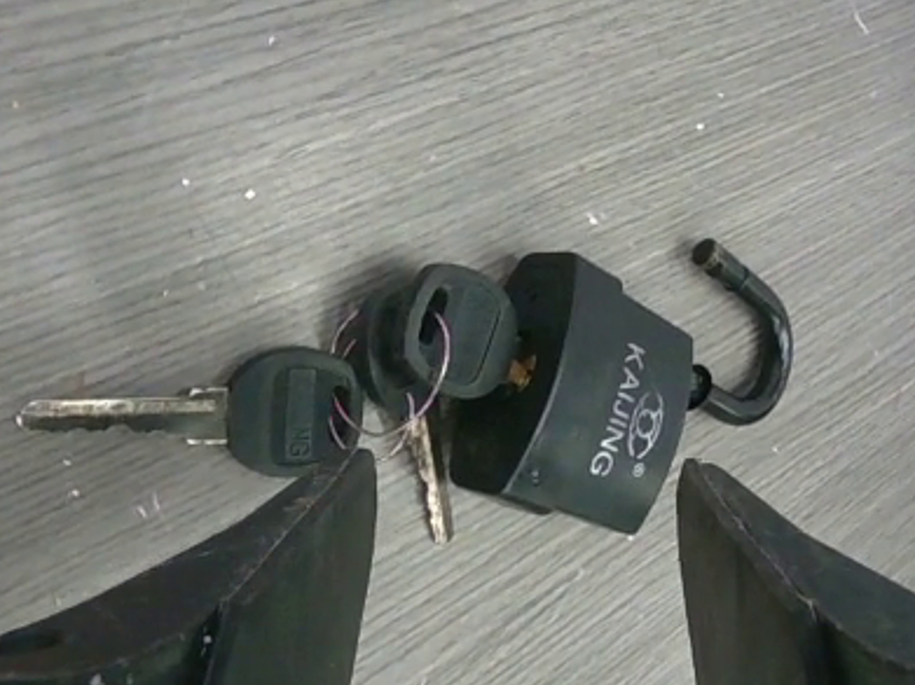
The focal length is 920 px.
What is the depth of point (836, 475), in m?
0.305
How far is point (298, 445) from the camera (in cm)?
18.6
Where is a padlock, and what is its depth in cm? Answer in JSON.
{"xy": [579, 436], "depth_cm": 19.9}
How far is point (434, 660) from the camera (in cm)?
22.0
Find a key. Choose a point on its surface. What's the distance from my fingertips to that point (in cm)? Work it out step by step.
Where the fingertips would meet: at (522, 473), depth: about 14.9 cm
Key: at (289, 410), depth: about 18.3 cm
Ahead = object depth - fingertip depth = 18.3 - 14.9 = 3.4 cm
Right of the fingertips: about -4.7 cm
Down from the fingertips: about -0.9 cm
Straight-line distance = sqrt(ahead^2 + right^2 + down^2) = sqrt(3.4^2 + (-4.7)^2 + (-0.9)^2) = 5.9 cm
